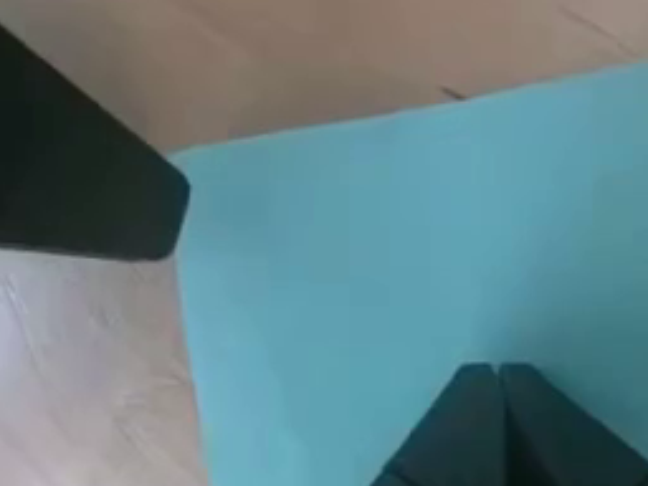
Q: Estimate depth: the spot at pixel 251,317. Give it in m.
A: 0.118 m.
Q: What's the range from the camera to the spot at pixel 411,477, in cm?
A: 6.9 cm.
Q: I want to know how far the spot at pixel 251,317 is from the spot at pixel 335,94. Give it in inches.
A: 1.3 in.
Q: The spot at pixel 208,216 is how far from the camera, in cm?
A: 11.9 cm.
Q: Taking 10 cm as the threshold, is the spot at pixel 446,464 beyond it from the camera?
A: No.
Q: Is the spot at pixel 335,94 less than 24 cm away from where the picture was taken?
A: Yes.
